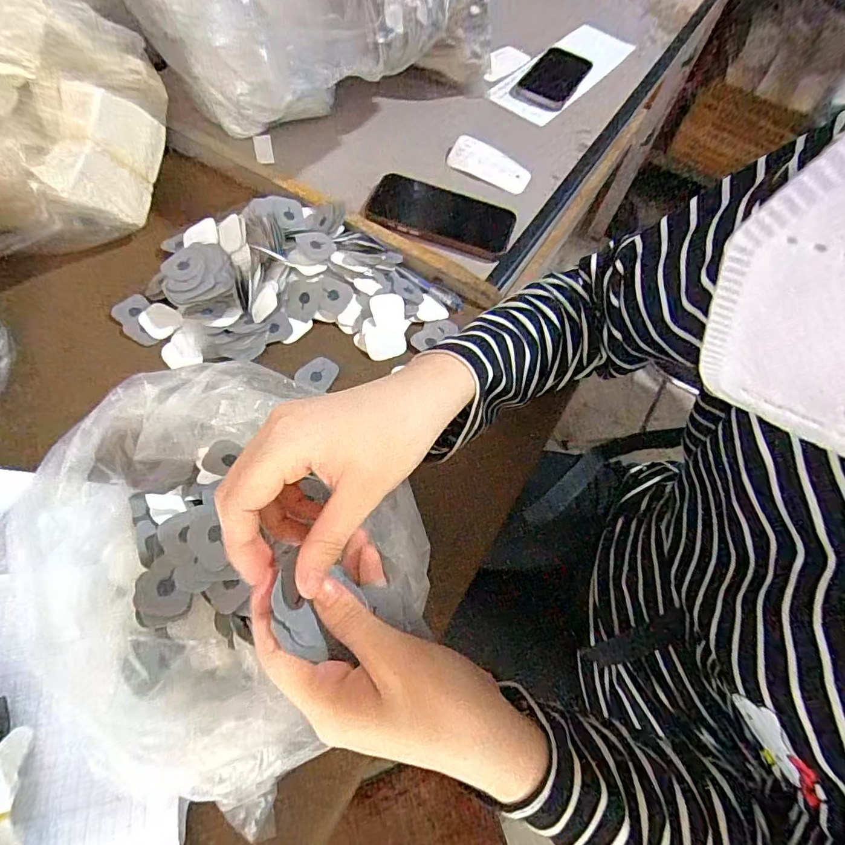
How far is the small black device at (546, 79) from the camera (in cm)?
70.8
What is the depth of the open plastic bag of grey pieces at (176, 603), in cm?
32.2
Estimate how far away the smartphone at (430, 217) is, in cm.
55.2
